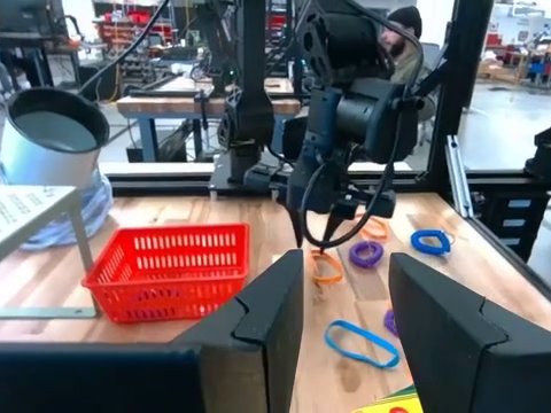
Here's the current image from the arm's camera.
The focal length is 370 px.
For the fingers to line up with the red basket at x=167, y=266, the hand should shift 0.190 meters left.
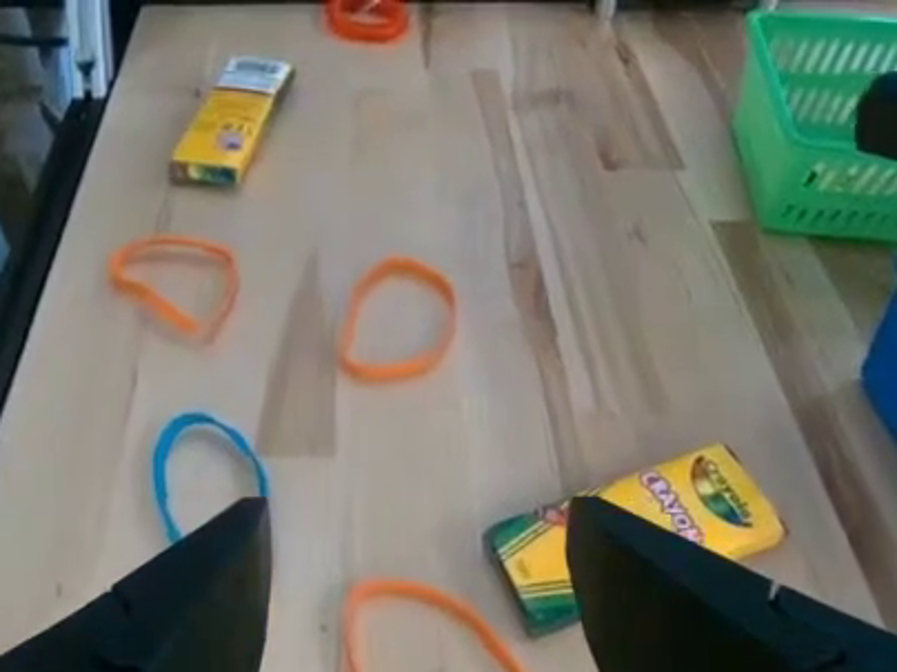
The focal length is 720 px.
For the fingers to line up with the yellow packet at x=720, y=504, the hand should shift 0.112 meters right.
